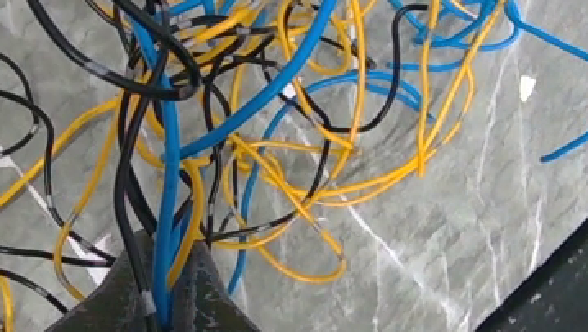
The picture puts the point at (x=13, y=175) at a depth of 186 millimeters.
Going straight from the point at (x=43, y=136) to the point at (x=482, y=251) covers 180 millimeters.
In camera coordinates, the point at (x=43, y=136) has a depth of 189 millimeters.
From the lens, the point at (x=482, y=251) is about 290 millimeters away.
The distance separating the point at (x=13, y=175) and the point at (x=45, y=157) is roughly 10 millimeters.
The camera sees the point at (x=375, y=331) at a depth of 268 millimeters.
